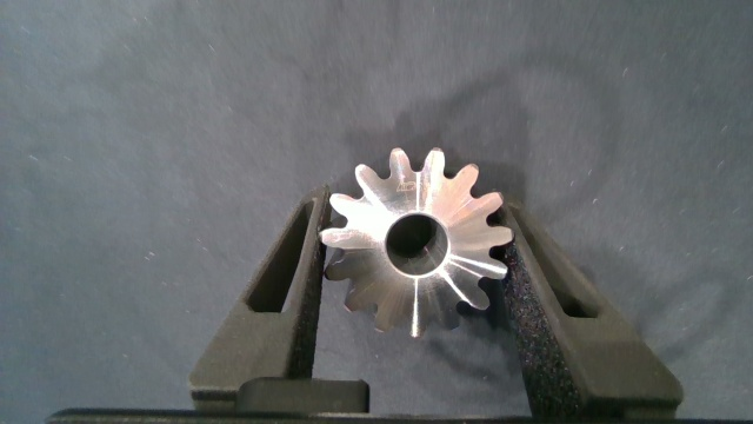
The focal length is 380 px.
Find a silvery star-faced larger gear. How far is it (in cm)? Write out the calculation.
Position in the image: (406, 280)
Edge pixels: (390, 154), (439, 322)
Size in the image = sqrt((439 - 390)**2 + (322 - 154)**2) = 175 px
True size ~ 4.7 cm
Distance from the camera = focal length * true size / size in the image = 380 * 4.7 / 175 = 10.2 cm
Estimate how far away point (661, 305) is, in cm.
13.4
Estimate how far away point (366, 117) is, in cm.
13.1
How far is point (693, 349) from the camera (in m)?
0.136
